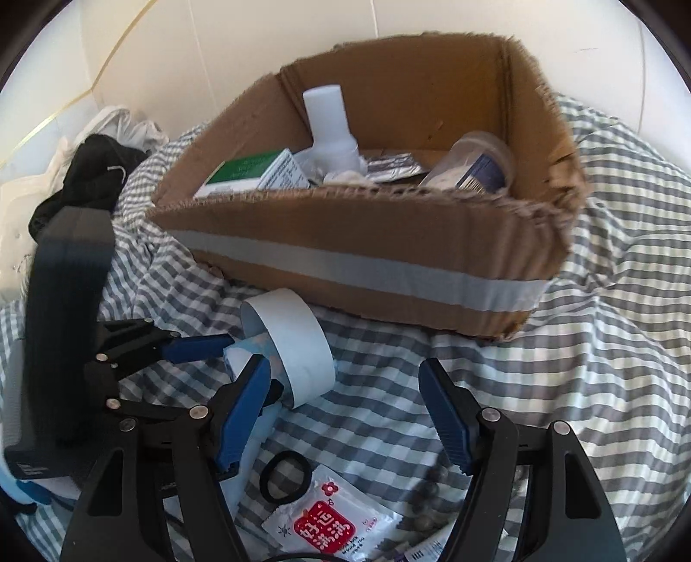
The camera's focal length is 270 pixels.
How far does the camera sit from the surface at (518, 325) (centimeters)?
12.2 cm
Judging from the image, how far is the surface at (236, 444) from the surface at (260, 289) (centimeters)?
17.7 cm
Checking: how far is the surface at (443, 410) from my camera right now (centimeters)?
8.3 cm
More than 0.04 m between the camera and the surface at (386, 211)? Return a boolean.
true
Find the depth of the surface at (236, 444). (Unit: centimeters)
6.9 cm
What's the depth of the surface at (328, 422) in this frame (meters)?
0.156 m
